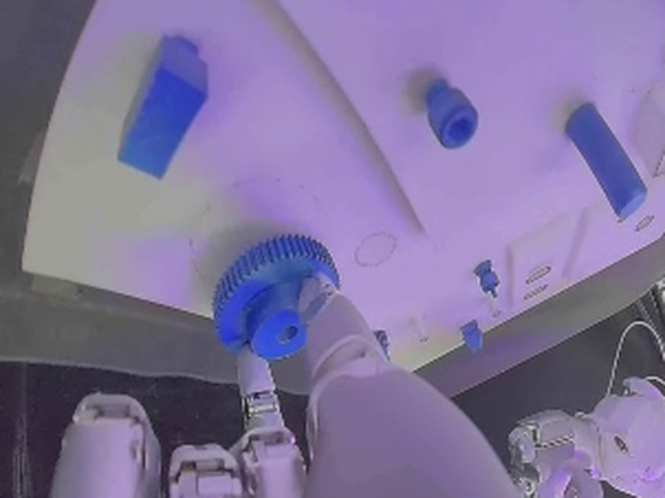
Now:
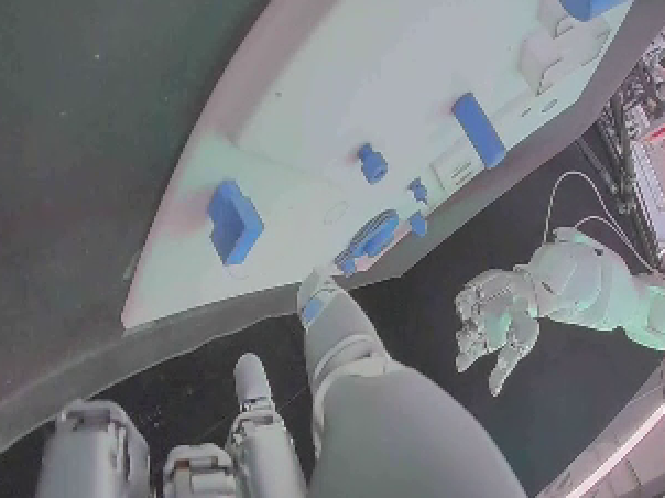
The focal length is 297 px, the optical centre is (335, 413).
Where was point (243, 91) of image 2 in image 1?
out of view
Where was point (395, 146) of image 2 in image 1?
[484, 131]
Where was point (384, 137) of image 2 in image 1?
[476, 91]
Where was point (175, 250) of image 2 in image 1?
[95, 153]
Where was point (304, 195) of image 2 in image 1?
[330, 173]
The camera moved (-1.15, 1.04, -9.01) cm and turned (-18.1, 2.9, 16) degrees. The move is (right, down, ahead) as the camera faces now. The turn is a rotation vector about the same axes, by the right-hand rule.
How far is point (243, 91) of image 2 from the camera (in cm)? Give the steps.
Match in image 1: out of view, so can't triangulate
Depth by eye ≈ 7.0 cm
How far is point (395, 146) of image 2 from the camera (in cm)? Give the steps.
Match in image 1: (484, 131)
Lens distortion: too large to triangulate
Depth by eye ≈ 14.0 cm
